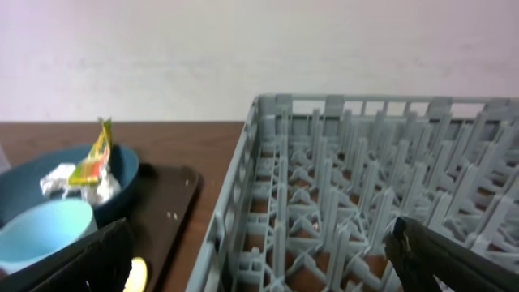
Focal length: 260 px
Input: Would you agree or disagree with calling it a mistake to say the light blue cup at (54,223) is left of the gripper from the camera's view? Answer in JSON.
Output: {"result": "disagree"}
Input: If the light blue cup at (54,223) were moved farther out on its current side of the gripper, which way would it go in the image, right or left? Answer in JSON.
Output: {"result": "left"}
